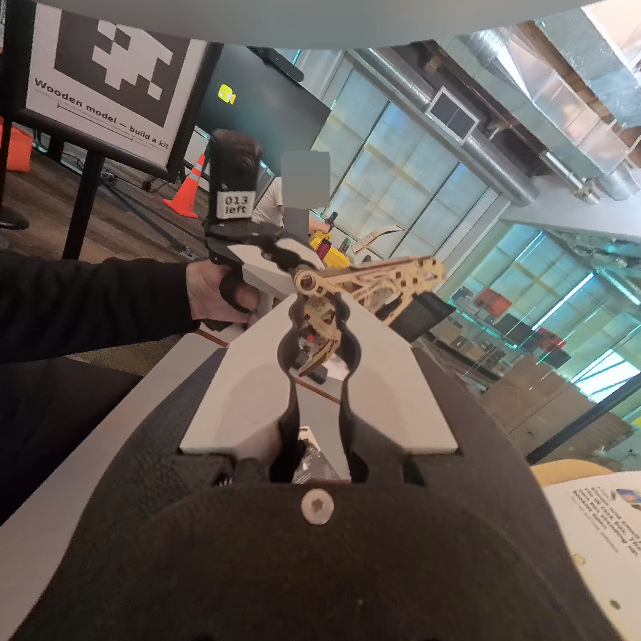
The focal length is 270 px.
I want the one farther from the camera, the spot at pixel (493, 91) or the spot at pixel (177, 308).
spot at pixel (493, 91)
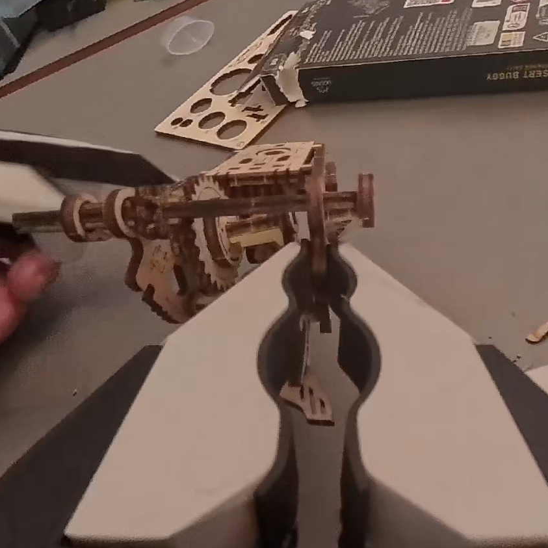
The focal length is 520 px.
I want the one farther from the camera, the spot at pixel (26, 368) or the spot at pixel (189, 106).
spot at pixel (189, 106)
